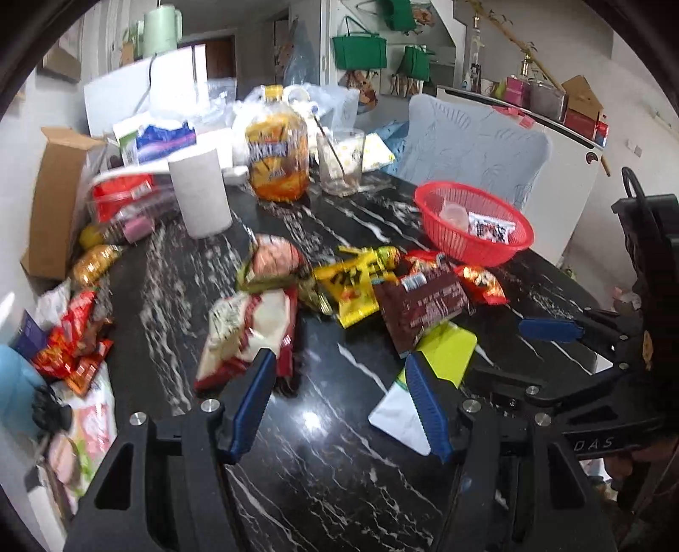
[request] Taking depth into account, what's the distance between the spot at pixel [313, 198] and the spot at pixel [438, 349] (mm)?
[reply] 331mm
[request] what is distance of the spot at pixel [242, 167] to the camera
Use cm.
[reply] 50.2cm
